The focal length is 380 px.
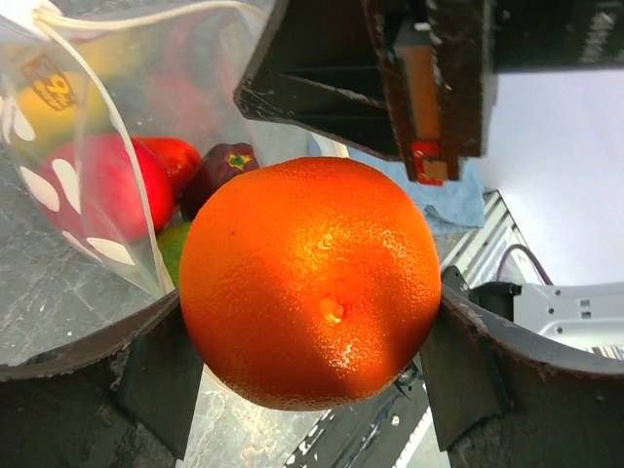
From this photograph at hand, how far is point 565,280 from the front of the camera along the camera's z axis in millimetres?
705

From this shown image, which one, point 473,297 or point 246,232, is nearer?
point 246,232

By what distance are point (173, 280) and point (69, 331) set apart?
5.30 inches

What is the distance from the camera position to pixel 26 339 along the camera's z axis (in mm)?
273

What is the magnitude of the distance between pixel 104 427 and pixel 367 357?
5.8 cm

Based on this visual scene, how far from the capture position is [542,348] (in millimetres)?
78

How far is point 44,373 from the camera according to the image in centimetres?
6.1

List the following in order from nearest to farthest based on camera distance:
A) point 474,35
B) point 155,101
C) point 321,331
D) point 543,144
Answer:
point 474,35, point 321,331, point 155,101, point 543,144

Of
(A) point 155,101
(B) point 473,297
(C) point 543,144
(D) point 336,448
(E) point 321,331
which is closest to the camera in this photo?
(E) point 321,331

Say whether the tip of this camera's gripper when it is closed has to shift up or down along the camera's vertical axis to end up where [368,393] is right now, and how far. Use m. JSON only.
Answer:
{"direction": "down", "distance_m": 0.024}

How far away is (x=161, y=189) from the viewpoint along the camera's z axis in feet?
0.844

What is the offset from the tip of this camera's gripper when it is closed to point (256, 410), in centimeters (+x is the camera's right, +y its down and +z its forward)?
(-5.6, 14.9, 21.0)

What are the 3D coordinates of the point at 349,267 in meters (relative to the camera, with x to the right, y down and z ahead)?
(0.008, 0.008, 0.094)

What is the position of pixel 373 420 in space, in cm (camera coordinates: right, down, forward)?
(6.3, 21.2, 42.8)

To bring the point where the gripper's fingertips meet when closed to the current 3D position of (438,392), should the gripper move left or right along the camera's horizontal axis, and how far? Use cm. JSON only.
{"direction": "right", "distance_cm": 3.9}

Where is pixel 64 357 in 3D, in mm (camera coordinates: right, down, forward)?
(-50, 24, 74)

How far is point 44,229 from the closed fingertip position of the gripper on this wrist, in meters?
0.255

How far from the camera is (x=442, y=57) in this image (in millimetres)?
74

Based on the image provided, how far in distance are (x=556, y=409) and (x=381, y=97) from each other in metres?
0.090

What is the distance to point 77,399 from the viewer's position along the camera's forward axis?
0.063 meters

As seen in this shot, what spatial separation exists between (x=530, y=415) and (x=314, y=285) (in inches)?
1.97

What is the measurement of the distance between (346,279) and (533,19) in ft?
0.216

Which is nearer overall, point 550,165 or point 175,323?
point 175,323

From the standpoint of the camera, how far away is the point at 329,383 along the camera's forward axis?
9.6 centimetres

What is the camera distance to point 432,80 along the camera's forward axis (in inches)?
3.31

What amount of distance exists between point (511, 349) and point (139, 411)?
81 millimetres

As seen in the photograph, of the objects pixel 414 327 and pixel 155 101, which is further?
pixel 155 101
